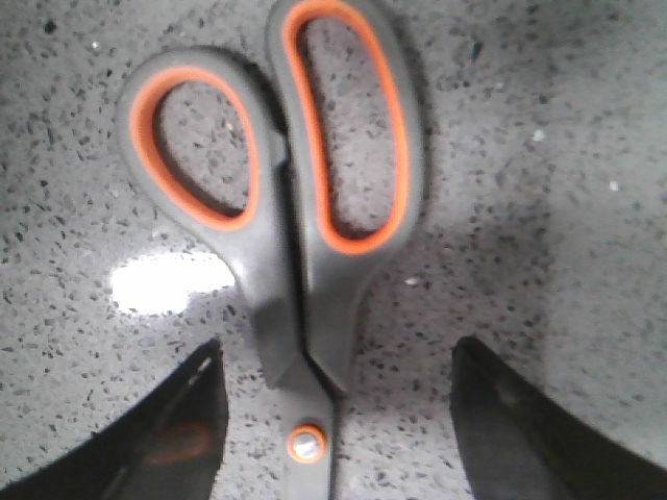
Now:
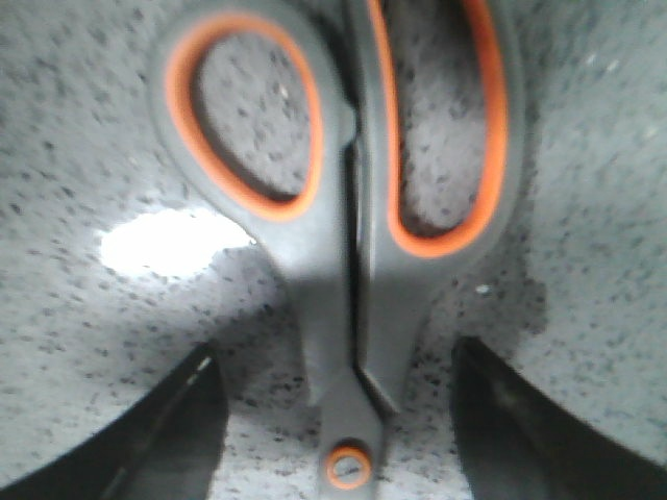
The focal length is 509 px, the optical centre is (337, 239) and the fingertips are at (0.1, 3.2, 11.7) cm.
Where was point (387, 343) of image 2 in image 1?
[328, 331]
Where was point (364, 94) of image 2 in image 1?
[291, 123]
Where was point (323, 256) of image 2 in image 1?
[268, 258]
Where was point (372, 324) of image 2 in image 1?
[314, 315]
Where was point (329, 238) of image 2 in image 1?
[272, 242]
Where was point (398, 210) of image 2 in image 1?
[327, 216]
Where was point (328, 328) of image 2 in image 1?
[277, 321]
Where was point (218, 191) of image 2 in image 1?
[177, 209]
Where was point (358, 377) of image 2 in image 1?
[308, 363]
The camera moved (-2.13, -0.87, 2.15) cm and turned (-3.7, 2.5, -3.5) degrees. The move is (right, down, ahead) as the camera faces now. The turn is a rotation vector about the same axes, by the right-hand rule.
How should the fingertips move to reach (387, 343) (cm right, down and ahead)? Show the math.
Match in image 1: (328, 331)
Lens distortion: small
With the camera's turn undone = (328, 331) rotated by (3.7, -2.5, 3.5) degrees = (301, 296)
Shift in x = 301 − 387 = -86 px
Pixels from centre = 301 − 337 = -36 px
Depth = (focal length × move right − pixels from centre × move ahead) / shift = (509 × (-2.13) − (-36) × 2.15) / (-86) = (-1084.17 − (-77.4)) / (-86) = -1006.77 / (-86) = 11.7 cm
Right of the camera = (x − centre x) × depth / focal length = (387 − 337) × 11.7 / 509 = 1.1 cm
Down from the camera = (y − centre y) × depth / focal length = (343 − 239) × 11.7 / 509 = 2.4 cm
Offset = (right, down, depth) − fingertips = (1.1, 2.4, 11.7) − (0.1, 3.2, 11.7) = (1.0, -0.8, 0.0) cm
Between the fingers? yes
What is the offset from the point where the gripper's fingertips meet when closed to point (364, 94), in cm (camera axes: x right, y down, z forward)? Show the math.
Match in image 1: (291, 123)
Lens distortion: small
With the camera's turn undone = (291, 123) rotated by (3.7, -2.5, 3.5) degrees = (276, 84)
Shift in x = 276 − 364 = -88 px
Pixels from centre = 276 − 337 = -61 px
Depth = (focal length × move right − pixels from centre × move ahead) / shift = (509 × (-2.13) − (-61) × 2.15) / (-88) = (-1084.17 − (-131.15)) / (-88) = -953.02 / (-88) = 10.8 cm
Right of the camera = (x − centre x) × depth / focal length = (364 − 337) × 10.8 / 509 = 0.6 cm
Down from the camera = (y − centre y) × depth / focal length = (94 − 239) × 10.8 / 509 = -3.1 cm
Offset = (right, down, depth) − fingertips = (0.6, -3.1, 10.8) − (0.1, 3.2, 11.7) = (0.5, -6.3, -0.9) cm
Between the fingers? no
